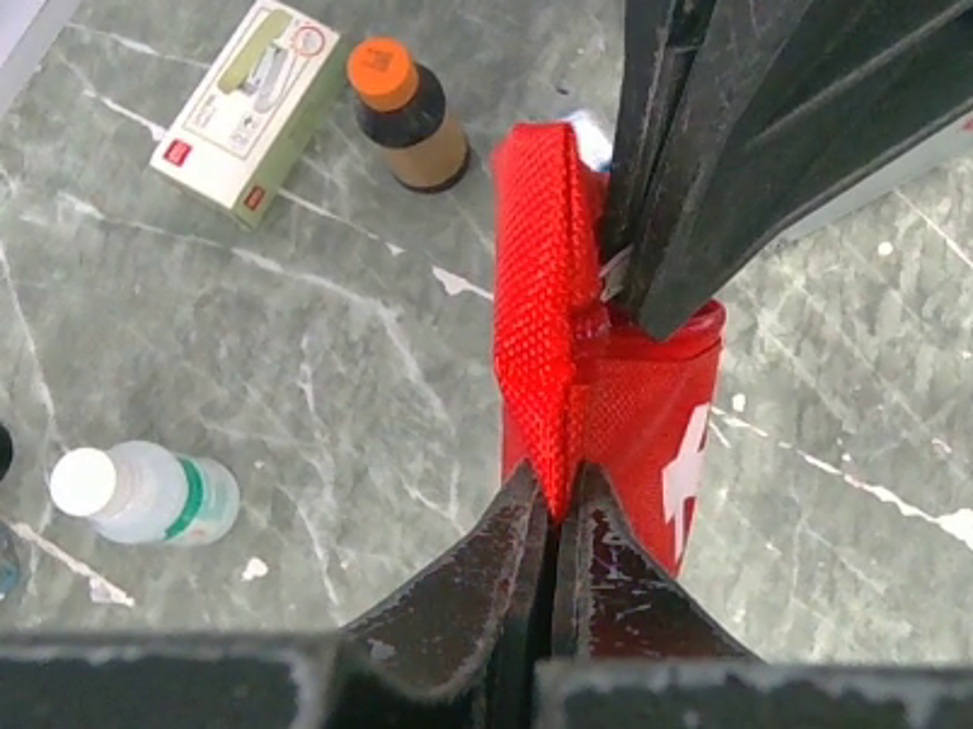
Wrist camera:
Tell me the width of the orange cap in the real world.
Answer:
2.9cm.
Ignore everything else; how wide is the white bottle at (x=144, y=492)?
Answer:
4.5cm.
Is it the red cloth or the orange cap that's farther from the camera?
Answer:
The orange cap.
